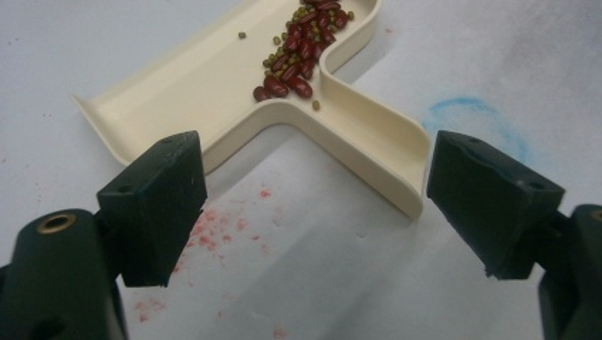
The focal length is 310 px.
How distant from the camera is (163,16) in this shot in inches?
9.05

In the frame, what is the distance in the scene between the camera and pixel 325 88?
0.525 feet

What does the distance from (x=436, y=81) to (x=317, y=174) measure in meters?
0.082

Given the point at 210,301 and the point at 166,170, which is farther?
the point at 210,301

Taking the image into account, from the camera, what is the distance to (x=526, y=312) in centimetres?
10.7

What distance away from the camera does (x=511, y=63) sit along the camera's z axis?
6.34 inches

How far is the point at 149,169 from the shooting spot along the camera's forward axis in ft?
0.259

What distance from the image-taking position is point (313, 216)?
136 millimetres

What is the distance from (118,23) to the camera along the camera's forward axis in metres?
0.234

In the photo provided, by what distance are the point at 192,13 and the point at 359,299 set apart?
0.223 m

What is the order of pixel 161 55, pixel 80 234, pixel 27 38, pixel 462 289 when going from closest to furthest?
pixel 80 234, pixel 462 289, pixel 161 55, pixel 27 38

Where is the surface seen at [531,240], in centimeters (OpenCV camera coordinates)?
(5.2, 1.6, 6.9)

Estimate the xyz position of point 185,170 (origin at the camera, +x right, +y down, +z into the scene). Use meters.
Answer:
(-0.034, 0.000, 0.091)

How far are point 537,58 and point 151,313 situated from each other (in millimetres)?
222

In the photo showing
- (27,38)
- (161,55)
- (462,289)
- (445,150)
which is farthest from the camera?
(27,38)

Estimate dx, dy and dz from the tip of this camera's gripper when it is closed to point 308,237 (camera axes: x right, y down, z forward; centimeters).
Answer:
(-0.1, 3.3, 2.4)

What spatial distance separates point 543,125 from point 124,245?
0.173 metres

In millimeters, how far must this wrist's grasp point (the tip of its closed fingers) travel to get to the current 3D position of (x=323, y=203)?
36

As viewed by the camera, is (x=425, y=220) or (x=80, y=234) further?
(x=425, y=220)

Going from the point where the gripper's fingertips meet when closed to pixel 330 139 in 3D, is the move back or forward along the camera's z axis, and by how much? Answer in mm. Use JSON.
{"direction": "forward", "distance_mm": 34}

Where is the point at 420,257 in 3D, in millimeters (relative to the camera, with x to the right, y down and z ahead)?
(47, 34, 121)

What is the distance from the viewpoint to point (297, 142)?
156mm

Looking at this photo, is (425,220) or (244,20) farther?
(244,20)

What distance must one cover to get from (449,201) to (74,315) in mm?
91

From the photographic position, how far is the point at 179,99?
183 mm

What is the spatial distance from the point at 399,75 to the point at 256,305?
0.135 metres

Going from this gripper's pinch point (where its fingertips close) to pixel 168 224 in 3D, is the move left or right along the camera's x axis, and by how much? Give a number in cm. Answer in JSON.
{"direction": "left", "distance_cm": 4.0}
